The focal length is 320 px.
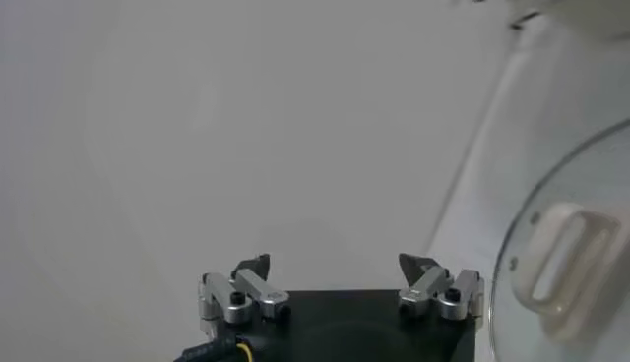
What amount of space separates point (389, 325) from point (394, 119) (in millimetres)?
496

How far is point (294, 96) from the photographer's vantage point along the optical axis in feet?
1.95

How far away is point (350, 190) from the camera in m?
0.61

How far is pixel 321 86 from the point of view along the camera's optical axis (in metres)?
0.59

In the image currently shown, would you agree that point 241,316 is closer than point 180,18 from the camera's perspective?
Yes

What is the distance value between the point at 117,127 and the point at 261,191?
0.30 metres

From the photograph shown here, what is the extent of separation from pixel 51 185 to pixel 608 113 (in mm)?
865

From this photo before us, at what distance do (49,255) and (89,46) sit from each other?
41.5 cm

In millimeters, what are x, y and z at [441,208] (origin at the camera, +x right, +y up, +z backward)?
(232, -45, -608)

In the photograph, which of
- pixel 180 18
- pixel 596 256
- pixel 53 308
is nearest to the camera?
pixel 596 256

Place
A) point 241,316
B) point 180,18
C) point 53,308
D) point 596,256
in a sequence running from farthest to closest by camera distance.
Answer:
1. point 53,308
2. point 180,18
3. point 596,256
4. point 241,316

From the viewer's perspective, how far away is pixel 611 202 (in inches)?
10.95

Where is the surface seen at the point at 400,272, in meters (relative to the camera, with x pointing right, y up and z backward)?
(0.159, -0.172, -0.625)

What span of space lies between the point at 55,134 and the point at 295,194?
1.551 ft

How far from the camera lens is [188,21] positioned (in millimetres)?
583

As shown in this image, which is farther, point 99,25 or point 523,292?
point 99,25

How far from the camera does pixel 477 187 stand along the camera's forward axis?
51.2cm

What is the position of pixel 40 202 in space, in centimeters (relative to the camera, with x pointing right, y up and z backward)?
(-54.3, -3.5, -62.6)

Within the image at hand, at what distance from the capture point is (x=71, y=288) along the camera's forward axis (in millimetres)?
649

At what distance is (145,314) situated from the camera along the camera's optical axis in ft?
2.14

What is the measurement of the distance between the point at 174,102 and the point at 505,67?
60.6cm

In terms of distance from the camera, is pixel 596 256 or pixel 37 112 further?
pixel 37 112

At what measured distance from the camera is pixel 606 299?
0.829ft
